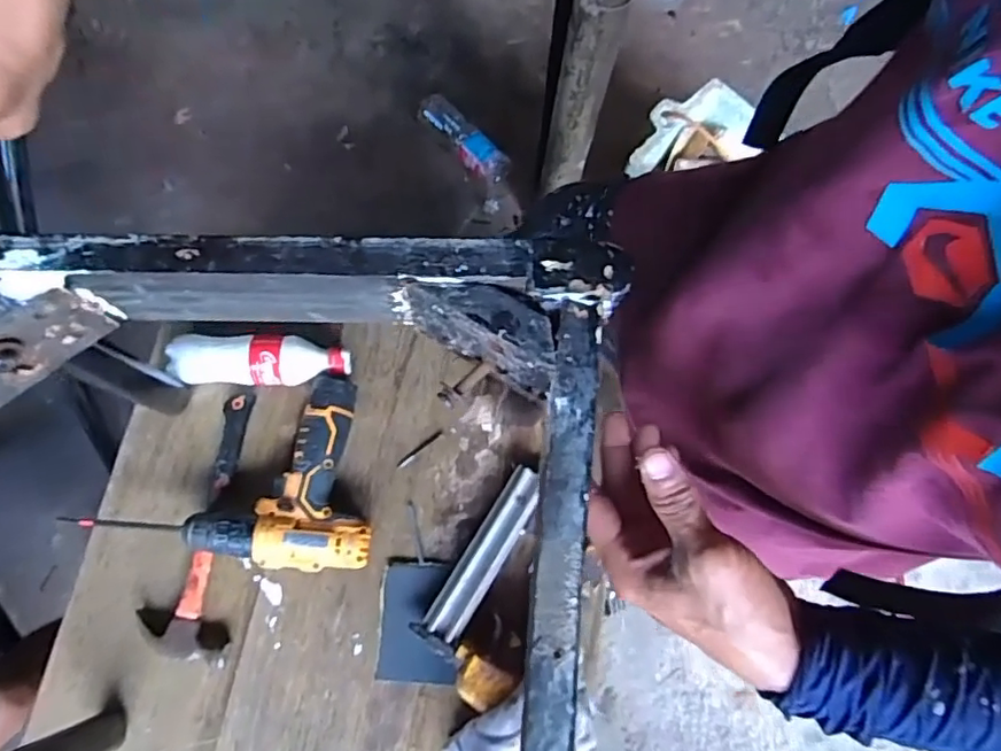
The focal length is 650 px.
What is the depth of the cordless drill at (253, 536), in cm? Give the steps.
Edge pixels: (82, 525), (350, 378)
Actual span across the view ~ 32.9 cm
Span in pixels = sqrt((350 - 82)**2 + (525 - 378)**2) = 306 px
Depth = focal length * actual span / span in pixels = 650 * 32.9 / 306 = 69.9 cm
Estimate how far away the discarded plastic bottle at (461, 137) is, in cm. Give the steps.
Edge pixels: (423, 100), (505, 179)
Actual span across the view ~ 23.9 cm
Span in pixels = sqrt((505 - 423)**2 + (179 - 100)**2) = 114 px
Depth = focal length * actual span / span in pixels = 650 * 23.9 / 114 = 136.3 cm
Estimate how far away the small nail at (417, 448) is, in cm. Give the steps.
Edge pixels: (396, 468), (443, 429)
Actual span across the view ~ 6.9 cm
Span in pixels = sqrt((443 - 396)**2 + (468 - 429)**2) = 61 px
Depth = focal length * actual span / span in pixels = 650 * 6.9 / 61 = 73.5 cm
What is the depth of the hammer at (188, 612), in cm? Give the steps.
Edge pixels: (231, 395), (202, 654)
Actual span across the view ~ 28.0 cm
Span in pixels = sqrt((231 - 202)**2 + (654 - 395)**2) = 261 px
Depth = focal length * actual span / span in pixels = 650 * 28.0 / 261 = 69.7 cm
